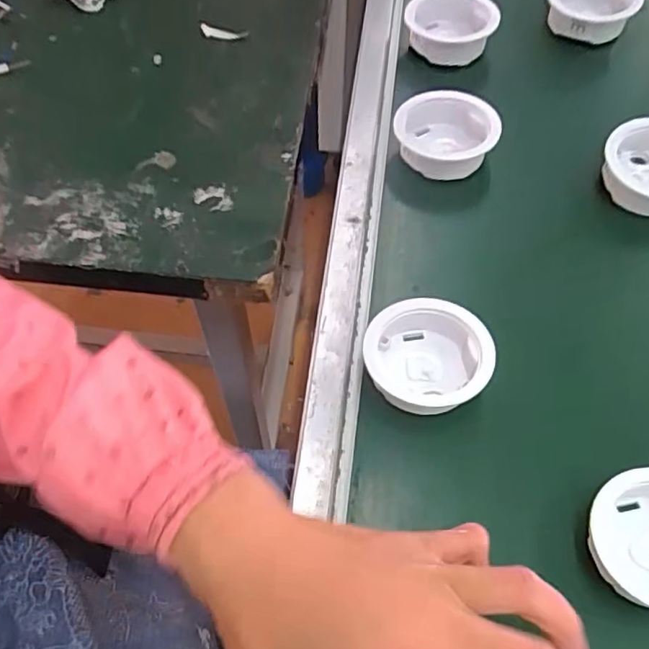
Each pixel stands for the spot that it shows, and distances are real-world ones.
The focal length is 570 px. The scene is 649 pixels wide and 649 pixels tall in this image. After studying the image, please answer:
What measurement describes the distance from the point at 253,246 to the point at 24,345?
0.209 m

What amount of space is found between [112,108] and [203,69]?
87 millimetres

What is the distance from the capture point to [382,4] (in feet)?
2.761

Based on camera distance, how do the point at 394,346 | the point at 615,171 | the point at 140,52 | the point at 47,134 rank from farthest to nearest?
1. the point at 140,52
2. the point at 47,134
3. the point at 615,171
4. the point at 394,346

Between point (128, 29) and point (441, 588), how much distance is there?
1.905ft

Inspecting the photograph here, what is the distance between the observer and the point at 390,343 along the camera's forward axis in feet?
1.165

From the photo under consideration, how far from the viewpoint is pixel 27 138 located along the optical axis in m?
0.500

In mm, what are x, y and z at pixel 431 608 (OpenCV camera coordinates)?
(40, 108, 198)

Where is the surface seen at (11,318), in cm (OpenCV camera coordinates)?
(-14.5, 0.0, 26.6)

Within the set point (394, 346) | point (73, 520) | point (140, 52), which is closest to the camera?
point (73, 520)

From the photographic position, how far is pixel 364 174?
1.417 ft

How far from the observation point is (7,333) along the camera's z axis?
0.257 meters

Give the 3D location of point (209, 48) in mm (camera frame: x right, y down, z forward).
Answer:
(-105, -239, 578)

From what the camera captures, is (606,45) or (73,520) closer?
(73,520)

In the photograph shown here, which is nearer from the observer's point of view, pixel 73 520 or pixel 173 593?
pixel 73 520

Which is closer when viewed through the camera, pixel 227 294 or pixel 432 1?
pixel 227 294

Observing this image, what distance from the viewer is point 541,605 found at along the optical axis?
0.695 ft

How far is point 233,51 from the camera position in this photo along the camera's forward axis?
0.570 metres

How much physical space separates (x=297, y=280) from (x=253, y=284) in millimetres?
750

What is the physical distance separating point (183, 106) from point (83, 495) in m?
0.402

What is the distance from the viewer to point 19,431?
0.782ft

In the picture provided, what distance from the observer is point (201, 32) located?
58.4cm

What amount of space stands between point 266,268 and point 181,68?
235mm
